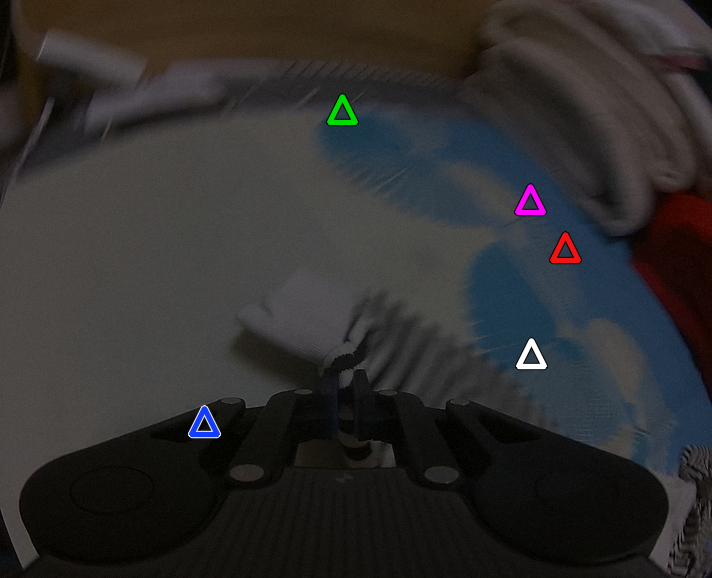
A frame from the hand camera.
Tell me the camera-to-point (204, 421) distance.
Point (204, 421) sits about 81 mm away.
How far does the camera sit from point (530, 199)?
441 mm or so.
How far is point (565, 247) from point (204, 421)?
About 485 mm apart.
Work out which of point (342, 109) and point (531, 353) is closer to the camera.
Point (531, 353) is nearer the lens.
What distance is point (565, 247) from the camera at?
Estimated at 396 mm.
